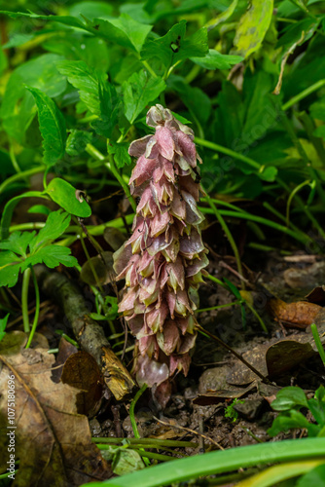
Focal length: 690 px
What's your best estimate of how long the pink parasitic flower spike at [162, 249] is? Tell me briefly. Around 12.9cm, longest side.
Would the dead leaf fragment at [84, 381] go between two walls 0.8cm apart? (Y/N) N
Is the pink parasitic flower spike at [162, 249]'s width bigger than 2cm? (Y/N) Y
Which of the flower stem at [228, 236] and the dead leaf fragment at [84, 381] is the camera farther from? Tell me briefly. The flower stem is more distant.
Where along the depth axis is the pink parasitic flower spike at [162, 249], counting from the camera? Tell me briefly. It's 31.7cm away.
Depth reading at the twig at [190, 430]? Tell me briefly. Depth: 32.3cm.
